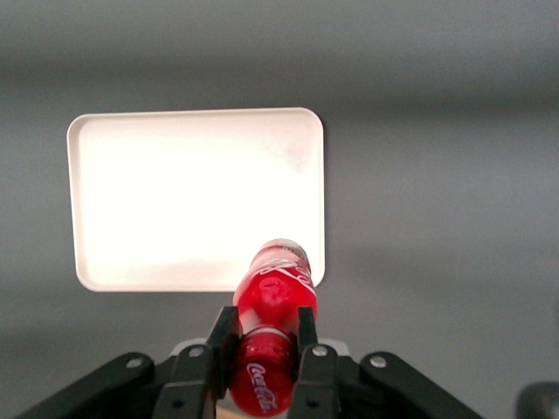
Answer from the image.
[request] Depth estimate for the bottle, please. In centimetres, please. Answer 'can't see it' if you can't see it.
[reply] approximately 16.5 cm
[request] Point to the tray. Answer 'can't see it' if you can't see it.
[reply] (174, 192)
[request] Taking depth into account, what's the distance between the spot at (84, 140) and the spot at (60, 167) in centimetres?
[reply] approximately 5.6 cm
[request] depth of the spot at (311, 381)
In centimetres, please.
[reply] approximately 9.0 cm
